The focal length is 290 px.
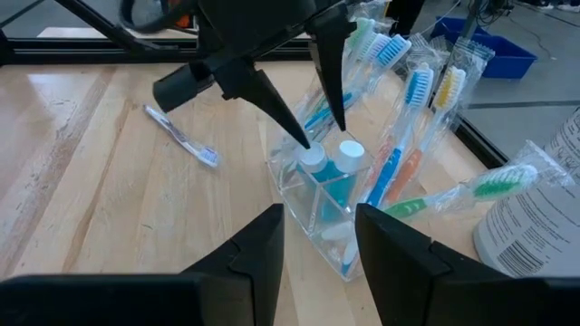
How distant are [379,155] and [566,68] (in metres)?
3.883

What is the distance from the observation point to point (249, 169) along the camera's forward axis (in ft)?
1.184

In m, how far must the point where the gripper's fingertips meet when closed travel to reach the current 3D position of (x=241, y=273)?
0.055

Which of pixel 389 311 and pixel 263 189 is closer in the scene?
pixel 389 311

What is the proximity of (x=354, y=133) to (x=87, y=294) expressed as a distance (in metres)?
0.420

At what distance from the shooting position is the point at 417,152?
244 millimetres

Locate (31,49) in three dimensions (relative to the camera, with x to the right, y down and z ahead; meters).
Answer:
(-0.460, -0.204, 0.512)

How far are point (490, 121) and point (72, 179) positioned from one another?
2.416 m

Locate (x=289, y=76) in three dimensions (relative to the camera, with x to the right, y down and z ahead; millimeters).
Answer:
(-3, -165, 548)

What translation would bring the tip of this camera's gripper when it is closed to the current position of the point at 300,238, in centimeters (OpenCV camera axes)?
(-0.1, 5.6, 18.6)

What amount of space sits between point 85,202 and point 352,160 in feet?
0.909

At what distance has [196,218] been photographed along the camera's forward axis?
30.2 cm

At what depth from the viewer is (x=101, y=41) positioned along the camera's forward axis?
0.544m

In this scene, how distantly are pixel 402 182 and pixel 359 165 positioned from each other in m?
0.039

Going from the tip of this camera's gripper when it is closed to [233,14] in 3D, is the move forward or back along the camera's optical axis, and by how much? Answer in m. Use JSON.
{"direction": "forward", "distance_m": 0.027}

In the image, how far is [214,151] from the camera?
0.378m

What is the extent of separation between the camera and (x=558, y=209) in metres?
0.214

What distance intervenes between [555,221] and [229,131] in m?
0.356

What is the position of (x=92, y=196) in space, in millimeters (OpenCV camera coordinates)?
(-212, 34, 310)

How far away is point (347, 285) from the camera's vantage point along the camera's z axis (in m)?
0.263

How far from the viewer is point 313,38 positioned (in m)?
0.200

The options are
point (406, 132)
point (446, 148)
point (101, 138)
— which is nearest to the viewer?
point (406, 132)

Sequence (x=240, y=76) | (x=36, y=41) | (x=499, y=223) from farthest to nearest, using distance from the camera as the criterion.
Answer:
1. (x=36, y=41)
2. (x=499, y=223)
3. (x=240, y=76)

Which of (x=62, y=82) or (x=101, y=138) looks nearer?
(x=101, y=138)

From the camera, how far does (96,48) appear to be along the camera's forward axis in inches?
20.98

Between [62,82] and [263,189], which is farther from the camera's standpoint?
[62,82]

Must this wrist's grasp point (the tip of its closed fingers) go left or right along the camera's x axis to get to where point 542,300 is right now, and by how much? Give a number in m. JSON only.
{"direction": "right", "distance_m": 0.020}
